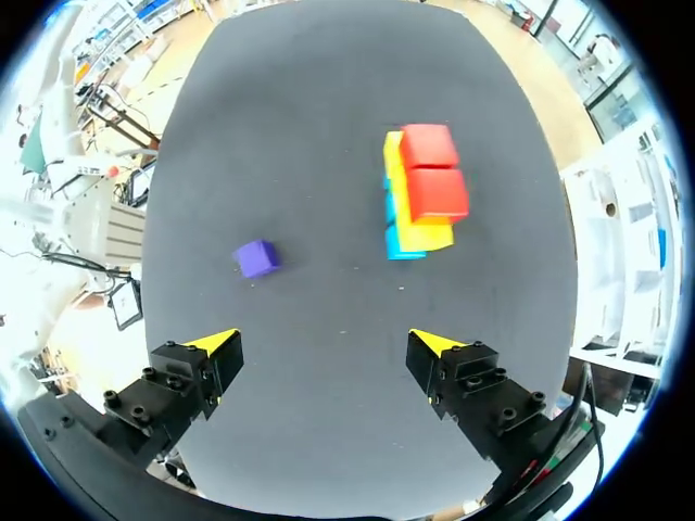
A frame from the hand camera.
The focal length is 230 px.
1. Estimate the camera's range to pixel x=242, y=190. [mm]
Approximately 249mm
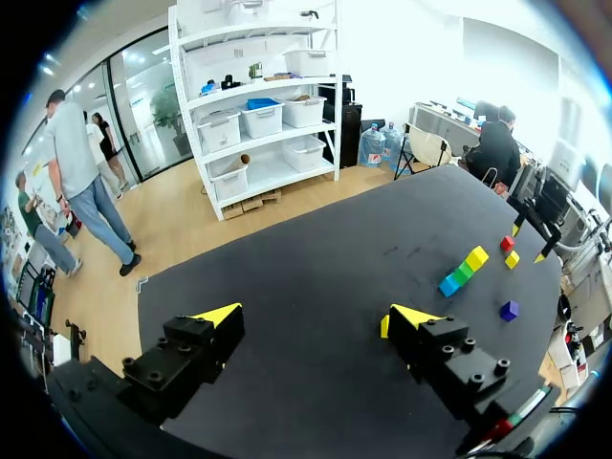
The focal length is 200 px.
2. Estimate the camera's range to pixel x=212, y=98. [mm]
Approximately 914mm
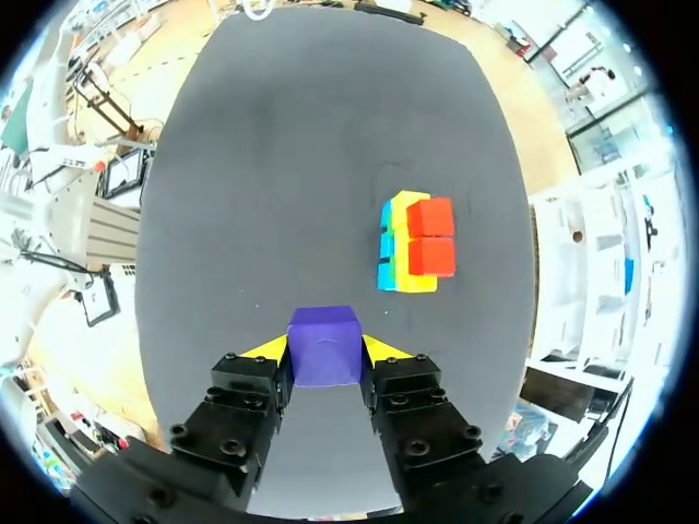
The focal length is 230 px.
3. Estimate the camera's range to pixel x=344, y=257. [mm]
Approximately 276mm
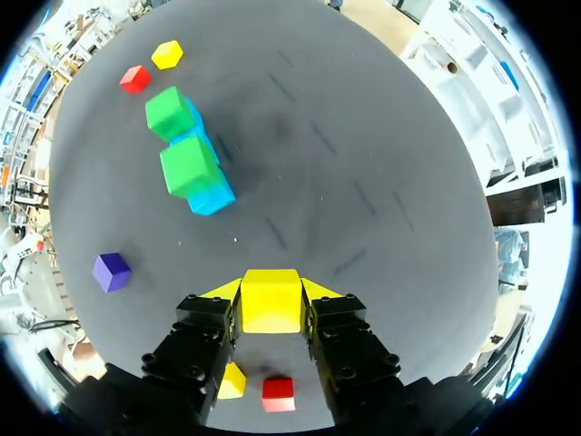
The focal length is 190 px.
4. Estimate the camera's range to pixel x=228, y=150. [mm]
Approximately 166mm
